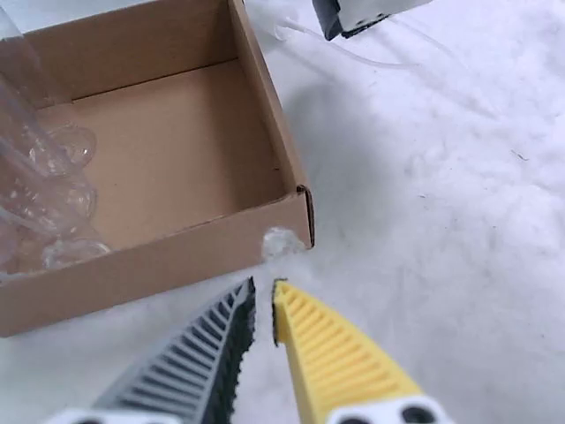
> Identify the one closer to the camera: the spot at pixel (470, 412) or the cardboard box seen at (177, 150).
That's the spot at pixel (470, 412).
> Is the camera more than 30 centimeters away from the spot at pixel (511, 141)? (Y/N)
N
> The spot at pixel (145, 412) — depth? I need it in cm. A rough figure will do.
That's 8 centimeters.
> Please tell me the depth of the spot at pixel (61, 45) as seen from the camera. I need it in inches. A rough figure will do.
Looks like 10 inches.
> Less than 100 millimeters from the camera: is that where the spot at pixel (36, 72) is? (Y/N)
N
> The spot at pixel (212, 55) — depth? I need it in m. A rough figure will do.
It's 0.28 meters away.
